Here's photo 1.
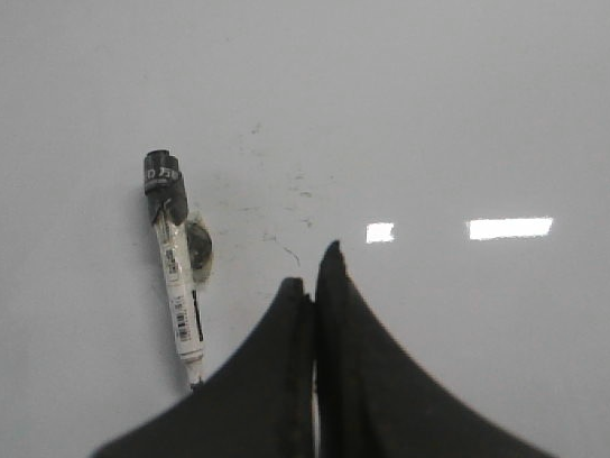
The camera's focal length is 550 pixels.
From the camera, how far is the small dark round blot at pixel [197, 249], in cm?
Its depth is about 32.2 centimeters.
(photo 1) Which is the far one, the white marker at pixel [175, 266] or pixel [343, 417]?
The white marker at pixel [175, 266] is more distant.
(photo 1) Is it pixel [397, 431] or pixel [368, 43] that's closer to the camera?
Pixel [397, 431] sits closer.
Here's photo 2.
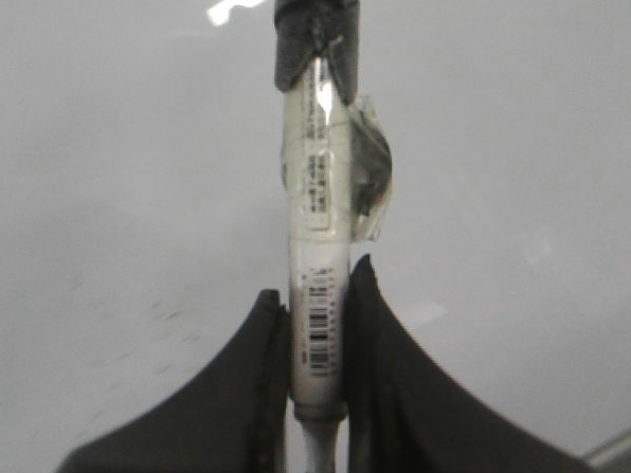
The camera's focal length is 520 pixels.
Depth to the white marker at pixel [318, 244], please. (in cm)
Estimated at 12.0 centimeters.
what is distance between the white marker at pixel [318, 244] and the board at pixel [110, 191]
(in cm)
That's roughly 17.2 centimeters.
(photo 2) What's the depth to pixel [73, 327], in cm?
Around 27.6 centimeters.
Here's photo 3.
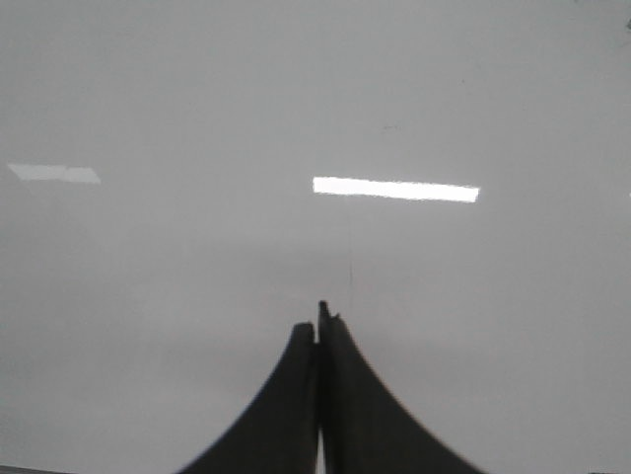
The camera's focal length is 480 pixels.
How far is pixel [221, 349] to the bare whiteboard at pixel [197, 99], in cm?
Looks like 16.6 centimeters.
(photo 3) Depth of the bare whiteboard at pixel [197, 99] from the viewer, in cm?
Estimated at 32.1 centimeters.
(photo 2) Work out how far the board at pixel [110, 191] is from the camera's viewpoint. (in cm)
It's roughly 25.7 centimeters from the lens.
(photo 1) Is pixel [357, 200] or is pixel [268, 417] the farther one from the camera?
That's pixel [357, 200].
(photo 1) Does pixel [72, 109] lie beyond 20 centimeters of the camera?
yes
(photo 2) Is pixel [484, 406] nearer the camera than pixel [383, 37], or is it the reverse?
Pretty sure it's pixel [484, 406].
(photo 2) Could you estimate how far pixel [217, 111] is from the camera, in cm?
Around 25.4 centimeters.
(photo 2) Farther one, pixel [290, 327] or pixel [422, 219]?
Pixel [422, 219] is further.
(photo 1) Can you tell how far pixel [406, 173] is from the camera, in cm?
It's about 33.5 centimeters away.
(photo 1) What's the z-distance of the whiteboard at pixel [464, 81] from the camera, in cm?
Roughly 33.6 centimeters from the viewpoint.
